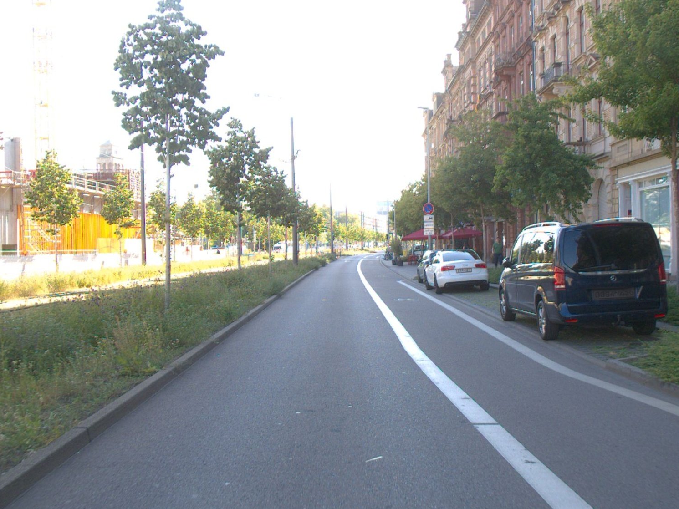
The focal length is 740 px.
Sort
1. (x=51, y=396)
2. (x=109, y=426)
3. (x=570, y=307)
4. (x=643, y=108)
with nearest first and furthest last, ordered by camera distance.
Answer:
(x=109, y=426) < (x=51, y=396) < (x=570, y=307) < (x=643, y=108)

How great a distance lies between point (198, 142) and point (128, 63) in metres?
1.88

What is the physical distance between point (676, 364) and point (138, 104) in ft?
33.5

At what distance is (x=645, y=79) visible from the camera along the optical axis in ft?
46.6

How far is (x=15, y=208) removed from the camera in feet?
216

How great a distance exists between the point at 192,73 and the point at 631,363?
31.9 feet

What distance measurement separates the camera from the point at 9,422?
5736 mm

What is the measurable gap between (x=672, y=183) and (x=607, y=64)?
12397 millimetres

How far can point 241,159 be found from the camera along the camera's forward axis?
2366cm

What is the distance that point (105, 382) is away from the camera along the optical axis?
24.7ft

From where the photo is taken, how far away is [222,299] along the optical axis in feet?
49.5

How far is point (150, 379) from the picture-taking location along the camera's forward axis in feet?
24.9

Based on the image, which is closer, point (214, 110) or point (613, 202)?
point (214, 110)

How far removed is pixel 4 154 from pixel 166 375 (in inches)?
2485

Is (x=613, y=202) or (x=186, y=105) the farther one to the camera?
(x=613, y=202)

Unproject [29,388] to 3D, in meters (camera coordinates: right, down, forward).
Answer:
(-3.04, 1.25, 7.28)

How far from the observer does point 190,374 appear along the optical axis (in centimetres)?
850

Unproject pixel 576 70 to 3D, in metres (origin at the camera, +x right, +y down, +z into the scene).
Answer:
(4.50, -3.33, 13.87)

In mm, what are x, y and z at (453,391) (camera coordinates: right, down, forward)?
(1203, 1372, 7720)

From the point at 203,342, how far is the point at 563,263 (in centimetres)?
572

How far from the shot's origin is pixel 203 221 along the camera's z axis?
64.3 meters

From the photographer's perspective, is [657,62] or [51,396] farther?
[657,62]

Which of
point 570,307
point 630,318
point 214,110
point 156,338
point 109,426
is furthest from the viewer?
point 214,110
